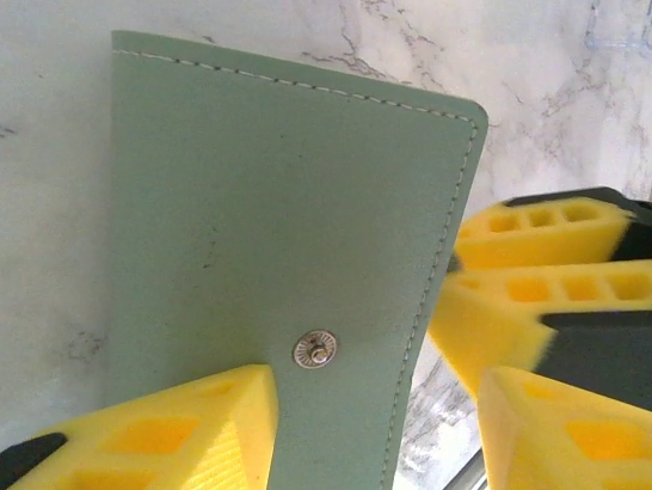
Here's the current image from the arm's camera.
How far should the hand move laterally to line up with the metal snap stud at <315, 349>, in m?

0.012 to the left

